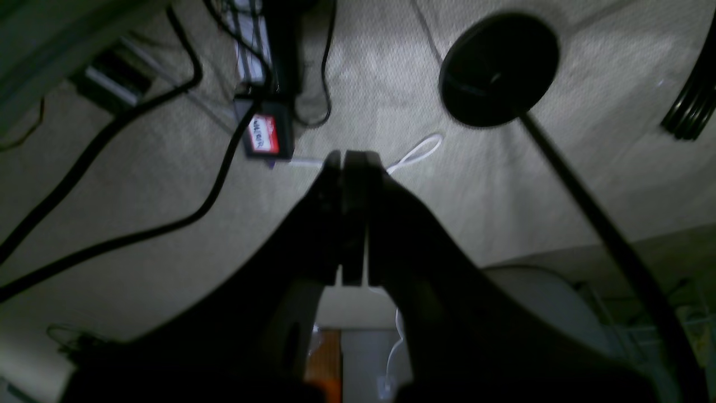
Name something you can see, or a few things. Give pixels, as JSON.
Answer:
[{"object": "thick black cable", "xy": [107, 135]}]

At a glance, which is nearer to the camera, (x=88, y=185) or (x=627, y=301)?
(x=88, y=185)

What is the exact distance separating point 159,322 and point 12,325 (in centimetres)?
62.9

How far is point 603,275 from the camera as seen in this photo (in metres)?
1.143

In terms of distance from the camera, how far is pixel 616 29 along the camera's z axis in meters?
0.524

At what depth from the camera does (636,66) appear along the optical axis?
22.65 inches

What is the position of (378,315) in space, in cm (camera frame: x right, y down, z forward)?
(8.8, 48.4, 130.9)

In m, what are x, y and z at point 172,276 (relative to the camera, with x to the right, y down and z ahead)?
(-0.631, 0.253, 1.039)

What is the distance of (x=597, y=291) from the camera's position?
1234mm

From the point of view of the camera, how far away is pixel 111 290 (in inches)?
42.69

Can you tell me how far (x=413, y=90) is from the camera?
594mm

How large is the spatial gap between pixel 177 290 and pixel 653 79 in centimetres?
145.1

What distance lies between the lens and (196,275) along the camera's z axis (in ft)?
3.414

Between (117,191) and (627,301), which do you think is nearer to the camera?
(117,191)

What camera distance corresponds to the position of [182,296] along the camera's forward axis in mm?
1133

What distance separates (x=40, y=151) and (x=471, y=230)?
1089mm

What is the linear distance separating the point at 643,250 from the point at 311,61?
4.074 ft

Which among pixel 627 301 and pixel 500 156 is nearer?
pixel 500 156
